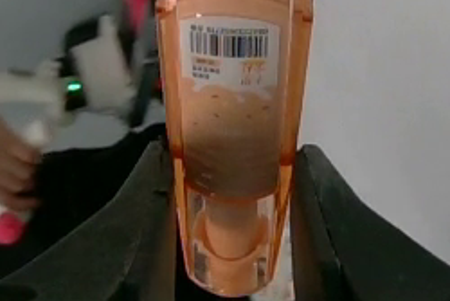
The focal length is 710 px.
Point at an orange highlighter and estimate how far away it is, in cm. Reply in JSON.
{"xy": [234, 13], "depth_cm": 11.8}
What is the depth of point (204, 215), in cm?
14.6
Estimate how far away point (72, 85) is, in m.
1.053
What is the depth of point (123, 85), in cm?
104.2
